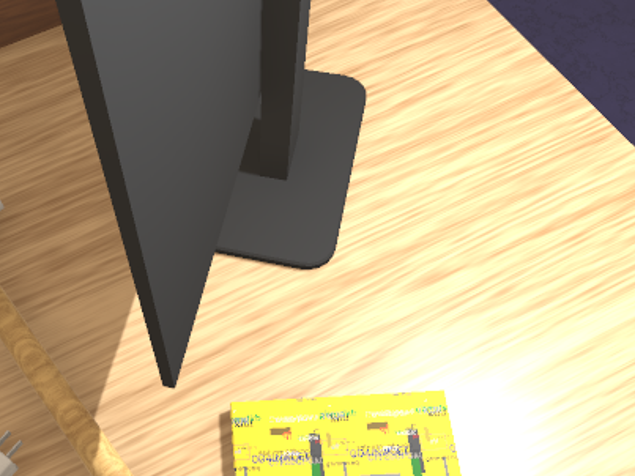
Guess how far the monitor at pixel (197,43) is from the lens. Approximately 35 cm
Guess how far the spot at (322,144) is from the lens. Approximately 70 cm
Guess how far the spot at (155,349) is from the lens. Approximately 41 cm
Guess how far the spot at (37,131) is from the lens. Approximately 70 cm
